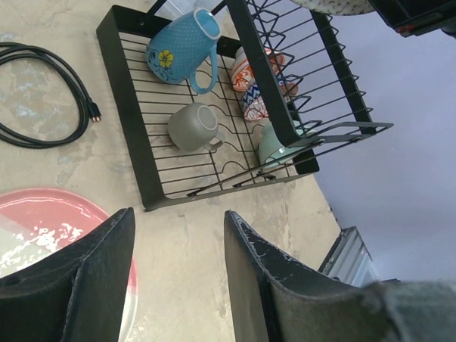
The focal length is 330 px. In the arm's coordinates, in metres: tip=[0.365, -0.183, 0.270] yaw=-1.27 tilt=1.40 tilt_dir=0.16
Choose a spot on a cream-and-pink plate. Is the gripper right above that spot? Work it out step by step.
Cream-and-pink plate: at (33, 220)
Going straight down, the gripper lands at: (26, 283)
Error right in the image ≈ -0.009 m (measured parallel to the ground, though from here the point appears right of the landing spot)
Error up in the image ≈ 0.061 m
Image right, in the arm's axes = (cos(yaw), sin(yaw)) = (cos(-1.27), sin(-1.27)) = (0.296, -0.955)
Image up, in the arm's axes = (-sin(yaw), cos(yaw)) = (0.955, 0.296)
Move = error right × image right + error up × image up = -0.009 × (0.296, -0.955) + 0.061 × (0.955, 0.296) = (0.056, 0.027) m
Target = tip + move = (0.365, -0.183) + (0.056, 0.027) = (0.421, -0.156) m
Distance to move = √(0.056² + 0.027²) = 0.062 m
Lined up (within 0.02 m)? 0.062 ≥ 0.02, so no
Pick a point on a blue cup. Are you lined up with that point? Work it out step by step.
Blue cup: at (182, 45)
Going straight down, the gripper lands at: (26, 283)
Error right in the image ≈ 0.108 m
Error up in the image ≈ 0.324 m
Image right, in the arm's axes = (cos(yaw), sin(yaw)) = (cos(-1.27), sin(-1.27)) = (0.296, -0.955)
Image up, in the arm's axes = (-sin(yaw), cos(yaw)) = (0.955, 0.296)
Move = error right × image right + error up × image up = 0.108 × (0.296, -0.955) + 0.324 × (0.955, 0.296) = (0.341, -0.007) m
Target = tip + move = (0.365, -0.183) + (0.341, -0.007) = (0.706, -0.190) m
Distance to move = √(0.341² + (-0.007)²) = 0.341 m
Lined up (within 0.02 m)? 0.341 ≥ 0.02, so no
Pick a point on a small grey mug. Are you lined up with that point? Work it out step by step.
Small grey mug: at (193, 122)
Going straight down, the gripper lands at: (26, 283)
Error right in the image ≈ 0.153 m
Error up in the image ≈ 0.224 m
Image right, in the arm's axes = (cos(yaw), sin(yaw)) = (cos(-1.27), sin(-1.27)) = (0.296, -0.955)
Image up, in the arm's axes = (-sin(yaw), cos(yaw)) = (0.955, 0.296)
Move = error right × image right + error up × image up = 0.153 × (0.296, -0.955) + 0.224 × (0.955, 0.296) = (0.259, -0.080) m
Target = tip + move = (0.365, -0.183) + (0.259, -0.080) = (0.624, -0.263) m
Distance to move = √(0.259² + (-0.080)²) = 0.271 m
Lined up (within 0.02 m)? 0.271 ≥ 0.02, so no
